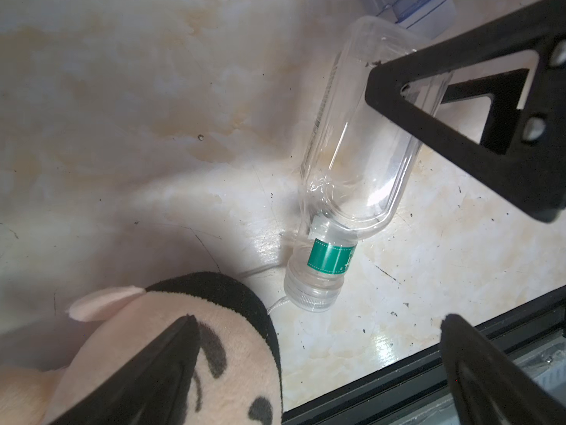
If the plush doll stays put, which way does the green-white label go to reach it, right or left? left
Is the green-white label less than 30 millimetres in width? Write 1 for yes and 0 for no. 1
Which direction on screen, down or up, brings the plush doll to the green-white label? up
